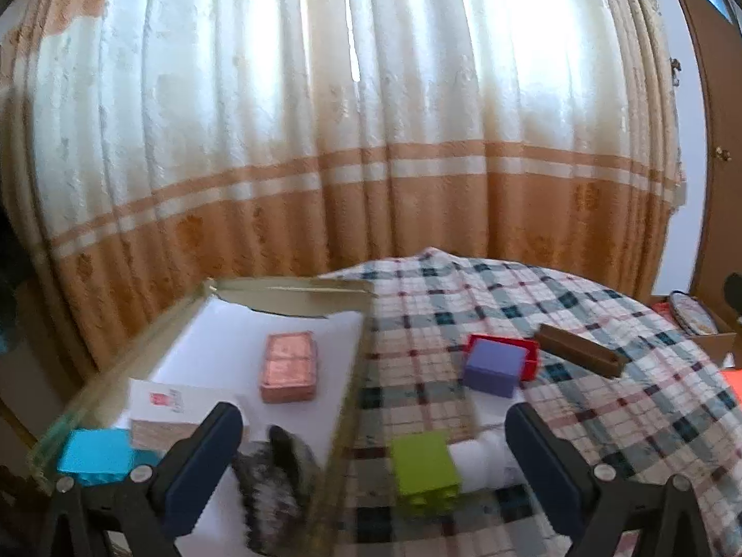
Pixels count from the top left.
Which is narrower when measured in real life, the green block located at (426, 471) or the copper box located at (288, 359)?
green block

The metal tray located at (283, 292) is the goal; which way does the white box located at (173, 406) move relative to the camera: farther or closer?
farther

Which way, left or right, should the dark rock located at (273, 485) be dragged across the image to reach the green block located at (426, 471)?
right

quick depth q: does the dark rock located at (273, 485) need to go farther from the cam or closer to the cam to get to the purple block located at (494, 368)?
farther

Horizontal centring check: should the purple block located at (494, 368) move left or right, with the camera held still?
left

